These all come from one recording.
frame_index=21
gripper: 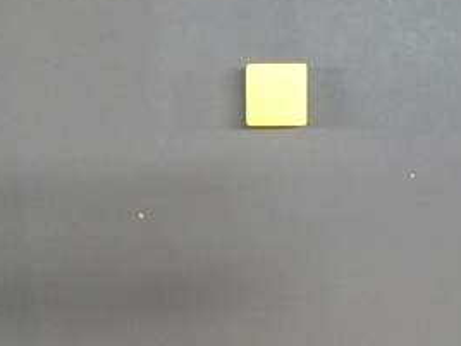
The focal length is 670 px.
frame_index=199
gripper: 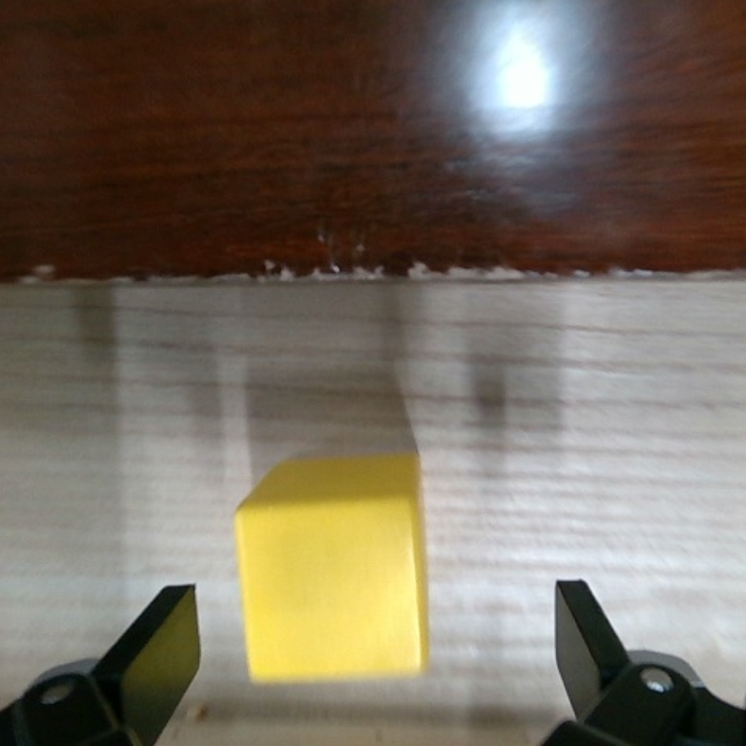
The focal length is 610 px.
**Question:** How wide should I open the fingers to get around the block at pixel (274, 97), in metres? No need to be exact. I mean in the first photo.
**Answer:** roughly 0.05 m

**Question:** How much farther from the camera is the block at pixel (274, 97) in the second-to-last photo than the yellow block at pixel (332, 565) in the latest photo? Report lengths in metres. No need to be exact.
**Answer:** 0.40 m

